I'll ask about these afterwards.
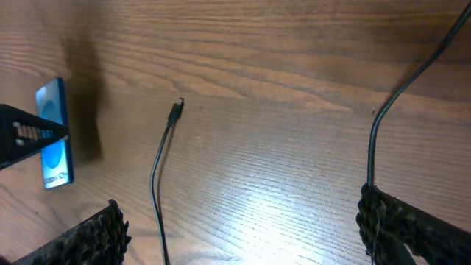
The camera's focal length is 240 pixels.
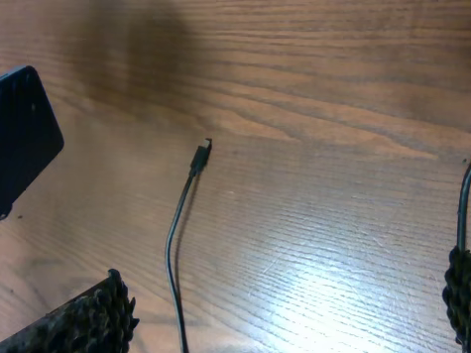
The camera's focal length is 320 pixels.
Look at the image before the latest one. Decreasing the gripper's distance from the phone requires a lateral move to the left.
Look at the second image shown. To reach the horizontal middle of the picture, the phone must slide right.
